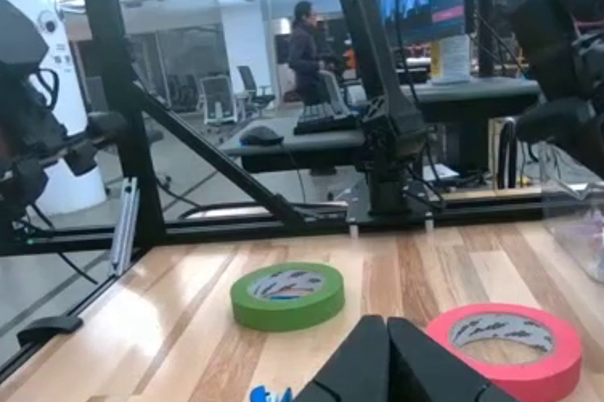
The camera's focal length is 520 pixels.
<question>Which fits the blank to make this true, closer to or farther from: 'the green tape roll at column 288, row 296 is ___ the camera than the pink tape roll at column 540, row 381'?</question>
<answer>farther from</answer>
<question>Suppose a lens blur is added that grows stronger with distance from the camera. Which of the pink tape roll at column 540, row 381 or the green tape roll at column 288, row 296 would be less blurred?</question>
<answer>the pink tape roll</answer>
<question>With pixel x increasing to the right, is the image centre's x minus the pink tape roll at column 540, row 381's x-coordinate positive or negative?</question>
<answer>negative</answer>
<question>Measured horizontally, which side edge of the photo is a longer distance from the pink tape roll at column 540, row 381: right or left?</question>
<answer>left</answer>
